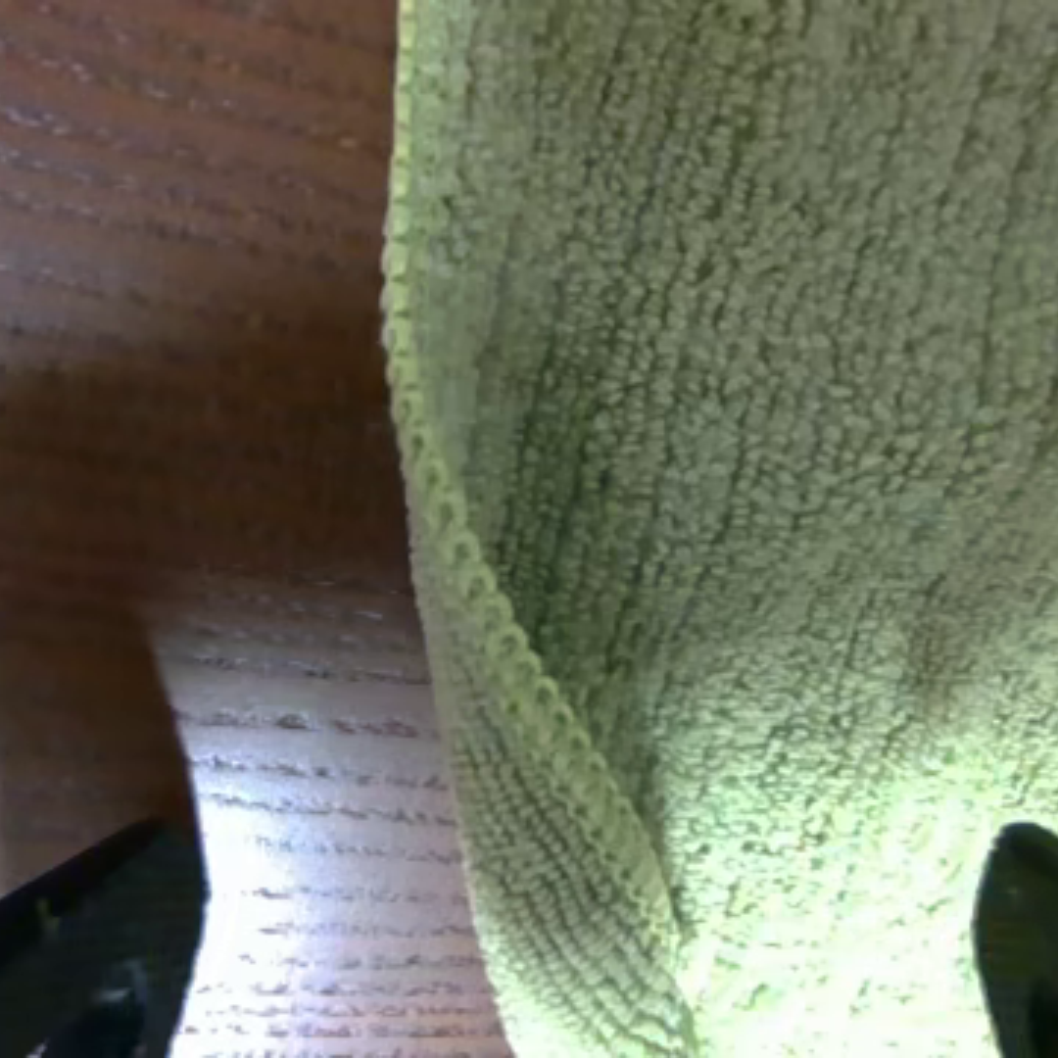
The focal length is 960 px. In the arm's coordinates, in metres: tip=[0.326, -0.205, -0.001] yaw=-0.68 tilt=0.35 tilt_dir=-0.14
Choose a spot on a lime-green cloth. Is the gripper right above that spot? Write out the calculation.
Lime-green cloth: at (953, 312)
Going straight down, the gripper lands at: (548, 832)
Offset right in the picture ≈ 0.043 m
Offset up in the picture ≈ 0.054 m
Picture right, in the arm's axes = (cos(yaw), sin(yaw)) = (cos(-0.68), sin(-0.68)) = (0.778, -0.629)
Picture up, in the arm's axes = (-sin(yaw), cos(yaw)) = (0.629, 0.778)
Move = offset right × picture right + offset up × picture up = 0.043 × (0.778, -0.629) + 0.054 × (0.629, 0.778) = (0.067, 0.015) m
New position = tip + move = (0.326, -0.205) + (0.067, 0.015) = (0.393, -0.190) m
Length of the move = √(0.067² + 0.015²) = 0.069 m
Lined up (within 0.02 m)? 0.069 ≥ 0.02, so no
